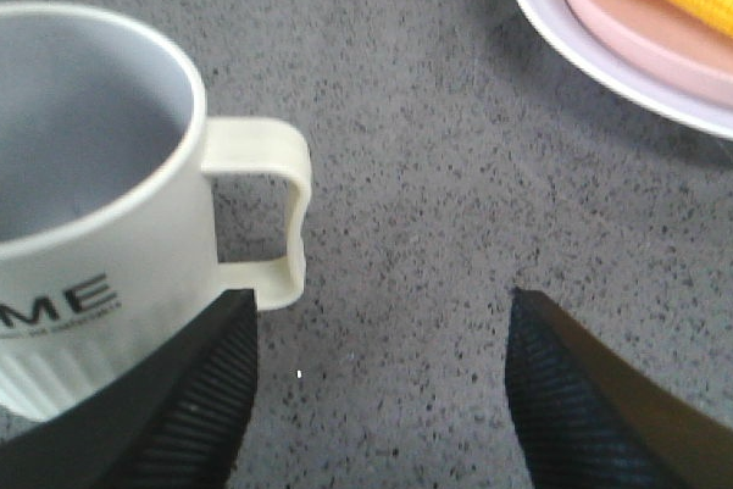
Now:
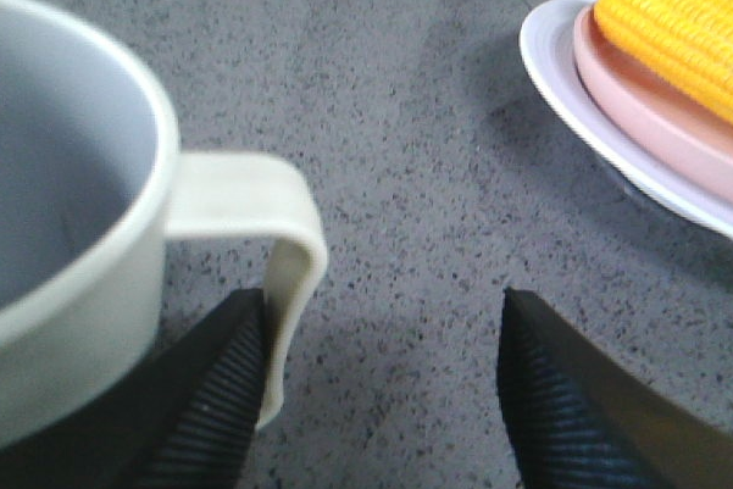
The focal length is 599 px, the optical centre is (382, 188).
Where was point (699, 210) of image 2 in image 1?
[647, 97]
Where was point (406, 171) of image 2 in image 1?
[412, 87]
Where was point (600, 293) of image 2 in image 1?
[571, 171]
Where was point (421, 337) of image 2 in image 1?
[421, 212]
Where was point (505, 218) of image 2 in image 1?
[495, 119]
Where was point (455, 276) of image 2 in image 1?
[450, 167]
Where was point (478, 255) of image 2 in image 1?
[470, 150]
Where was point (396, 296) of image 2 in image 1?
[403, 185]
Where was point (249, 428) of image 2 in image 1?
on the gripper
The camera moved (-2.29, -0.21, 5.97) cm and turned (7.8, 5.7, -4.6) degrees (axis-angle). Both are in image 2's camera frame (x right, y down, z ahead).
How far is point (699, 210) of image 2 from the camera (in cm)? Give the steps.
Same point in image 1: (647, 97)
Lens distortion: small
With the camera's turn undone = (647, 97) rotated by (-7.8, -5.7, 4.6) degrees = (579, 199)
Disparity in x = 579 − 699 = -120 px
Pixels from centre = 579 − 382 = 197 px
Depth = (focal length × move right − pixels from centre × move ahead) / disparity = (599 × (-2.29) − 197 × 5.97) / (-120) = (-1371.71 − 1176.09) / (-120) = -2547.8 / (-120) = 21.2 cm
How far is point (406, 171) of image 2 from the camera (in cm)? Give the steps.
Same point in image 1: (412, 87)
Lens distortion: small
With the camera's turn undone = (412, 87) rotated by (-7.8, -5.7, 4.6) degrees = (357, 170)
Disparity in x = 357 − 406 = -49 px
Pixels from centre = 357 − 382 = -25 px
Depth = (focal length × move right − pixels from centre × move ahead) / disparity = (599 × (-2.29) − (-25) × 5.97) / (-49) = (-1371.71 − (-149.25)) / (-49) = -1222.46 / (-49) = 24.9 cm
